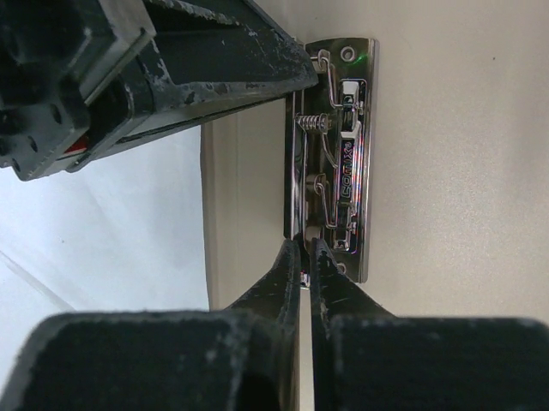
At what distance from the camera does point 509,134 appear?
Maybe 12.8 cm.

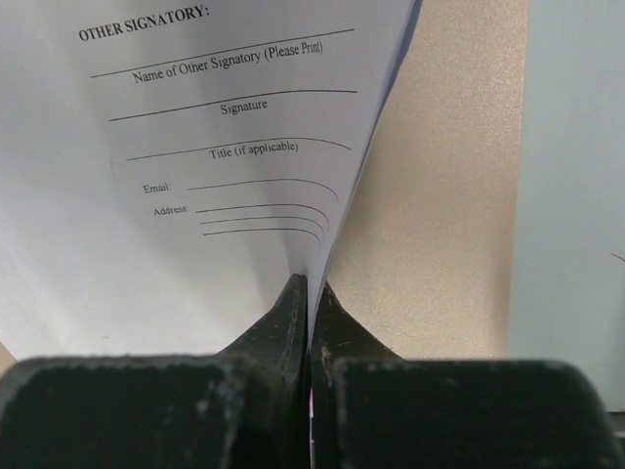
At what distance from the camera does point 123,237 appear?
Maybe 15.5 cm.

